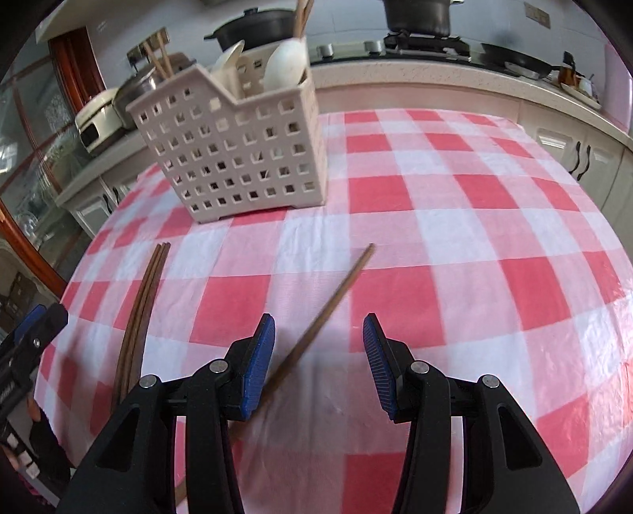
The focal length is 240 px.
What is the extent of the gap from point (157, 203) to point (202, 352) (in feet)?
0.918

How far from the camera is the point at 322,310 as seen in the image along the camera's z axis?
0.150 metres

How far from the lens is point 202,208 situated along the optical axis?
221 mm

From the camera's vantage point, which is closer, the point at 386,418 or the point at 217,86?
the point at 386,418

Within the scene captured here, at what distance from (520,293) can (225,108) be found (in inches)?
9.67

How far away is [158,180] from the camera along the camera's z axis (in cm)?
38.0

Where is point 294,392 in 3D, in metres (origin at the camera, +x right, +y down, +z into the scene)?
(-0.013, 0.072, 0.121)

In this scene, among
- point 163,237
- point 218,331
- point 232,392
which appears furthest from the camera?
point 163,237

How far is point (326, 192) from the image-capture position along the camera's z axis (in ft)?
0.734

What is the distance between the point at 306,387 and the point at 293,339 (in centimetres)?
3.1

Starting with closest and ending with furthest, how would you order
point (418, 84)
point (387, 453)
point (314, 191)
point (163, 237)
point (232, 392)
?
point (232, 392)
point (387, 453)
point (314, 191)
point (163, 237)
point (418, 84)

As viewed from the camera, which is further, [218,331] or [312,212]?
[312,212]

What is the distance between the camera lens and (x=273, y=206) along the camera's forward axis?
21.7cm

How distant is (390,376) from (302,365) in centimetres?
6.7

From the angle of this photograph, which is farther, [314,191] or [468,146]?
[468,146]

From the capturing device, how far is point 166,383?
70 mm

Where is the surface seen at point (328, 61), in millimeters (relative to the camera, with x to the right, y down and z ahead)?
(21, -402, 368)

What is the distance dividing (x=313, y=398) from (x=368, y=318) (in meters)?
0.054

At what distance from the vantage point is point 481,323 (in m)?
0.122

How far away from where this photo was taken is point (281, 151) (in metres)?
0.174

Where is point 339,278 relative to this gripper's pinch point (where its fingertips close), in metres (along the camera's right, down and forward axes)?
(0.013, -0.025, 0.034)

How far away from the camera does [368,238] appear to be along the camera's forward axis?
0.595 ft

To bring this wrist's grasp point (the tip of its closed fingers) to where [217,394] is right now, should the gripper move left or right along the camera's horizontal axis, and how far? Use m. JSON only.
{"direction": "left", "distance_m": 0.033}

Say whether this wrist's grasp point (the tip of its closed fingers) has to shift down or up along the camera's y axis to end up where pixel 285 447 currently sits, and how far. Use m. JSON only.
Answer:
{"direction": "down", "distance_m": 0.062}

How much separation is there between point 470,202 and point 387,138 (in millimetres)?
158

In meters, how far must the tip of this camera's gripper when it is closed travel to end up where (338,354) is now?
0.019

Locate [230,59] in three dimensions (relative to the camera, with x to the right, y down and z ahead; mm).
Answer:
(-78, -180, 152)
